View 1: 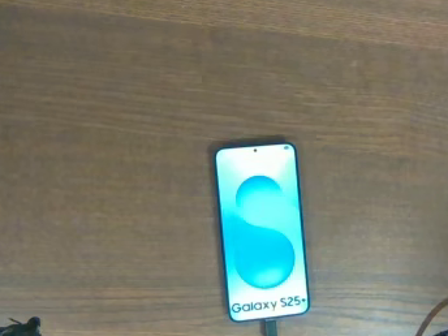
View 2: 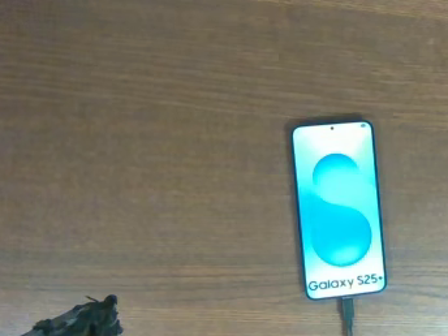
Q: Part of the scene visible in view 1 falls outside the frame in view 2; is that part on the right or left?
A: right
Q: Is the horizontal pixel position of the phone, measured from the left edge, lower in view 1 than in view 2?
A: yes
